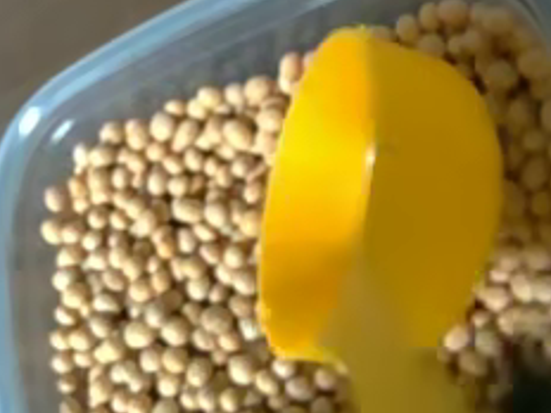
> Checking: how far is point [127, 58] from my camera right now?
18.9cm
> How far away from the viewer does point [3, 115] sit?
32.2cm
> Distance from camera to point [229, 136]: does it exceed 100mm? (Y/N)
Y
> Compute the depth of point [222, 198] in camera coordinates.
19.9cm
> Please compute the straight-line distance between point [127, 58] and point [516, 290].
10.5cm
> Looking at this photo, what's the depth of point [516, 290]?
16.4cm
